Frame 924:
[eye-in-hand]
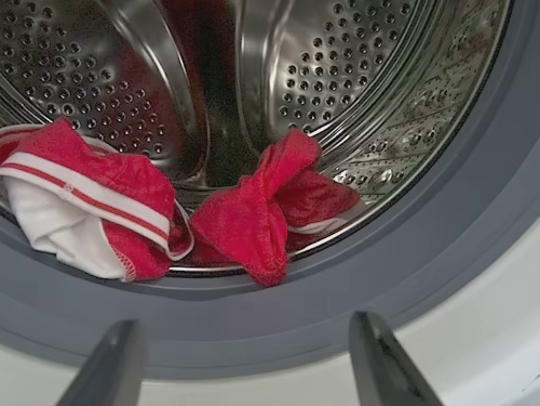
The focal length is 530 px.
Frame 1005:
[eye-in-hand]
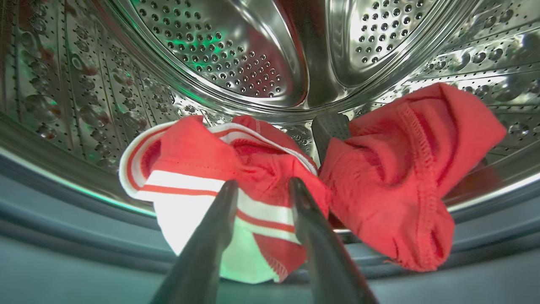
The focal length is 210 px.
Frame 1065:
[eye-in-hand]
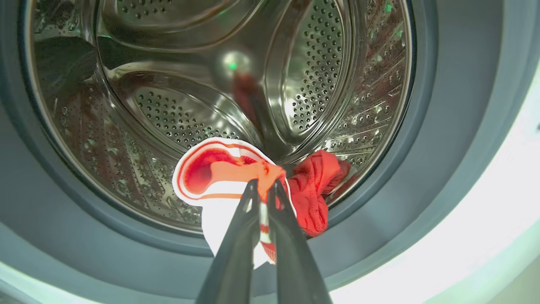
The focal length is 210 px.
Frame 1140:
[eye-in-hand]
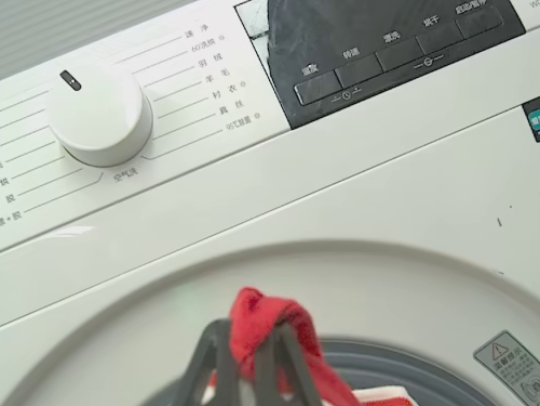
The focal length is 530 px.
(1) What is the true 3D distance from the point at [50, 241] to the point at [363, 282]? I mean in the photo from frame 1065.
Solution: About 232 mm
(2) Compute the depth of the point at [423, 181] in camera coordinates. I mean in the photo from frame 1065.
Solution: About 152 mm
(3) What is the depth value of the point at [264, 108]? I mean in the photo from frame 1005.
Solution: About 349 mm
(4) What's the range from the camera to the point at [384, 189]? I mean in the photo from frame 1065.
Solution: About 188 mm
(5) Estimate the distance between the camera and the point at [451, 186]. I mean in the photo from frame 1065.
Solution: About 129 mm
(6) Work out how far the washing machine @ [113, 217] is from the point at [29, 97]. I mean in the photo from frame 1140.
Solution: About 77 mm
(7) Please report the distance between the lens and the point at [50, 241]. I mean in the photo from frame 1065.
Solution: About 126 mm
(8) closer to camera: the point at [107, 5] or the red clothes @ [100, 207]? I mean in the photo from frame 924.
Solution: The red clothes @ [100, 207]
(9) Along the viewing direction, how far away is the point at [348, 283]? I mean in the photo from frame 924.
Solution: About 262 mm
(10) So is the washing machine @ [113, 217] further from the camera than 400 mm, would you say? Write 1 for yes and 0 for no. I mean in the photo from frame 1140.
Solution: 0
